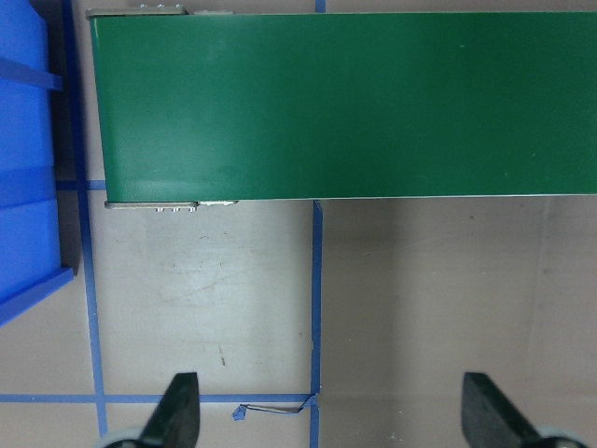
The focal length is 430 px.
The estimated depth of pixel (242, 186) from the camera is 37cm.
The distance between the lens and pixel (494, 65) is 36cm.
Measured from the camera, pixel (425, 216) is 45cm away.
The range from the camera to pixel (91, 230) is 45cm.
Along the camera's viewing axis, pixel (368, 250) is 46cm out.
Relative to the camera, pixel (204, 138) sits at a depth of 37cm.
